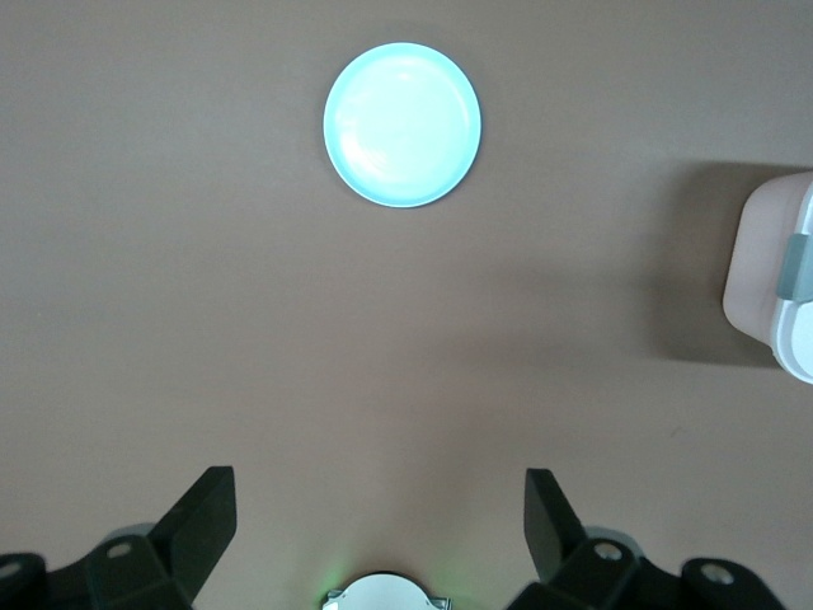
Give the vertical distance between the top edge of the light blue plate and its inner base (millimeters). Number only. 11
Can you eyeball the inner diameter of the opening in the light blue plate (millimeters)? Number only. 169
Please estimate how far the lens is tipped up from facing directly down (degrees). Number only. 12
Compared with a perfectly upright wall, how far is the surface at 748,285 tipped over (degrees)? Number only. 7
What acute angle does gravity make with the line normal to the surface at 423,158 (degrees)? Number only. 2
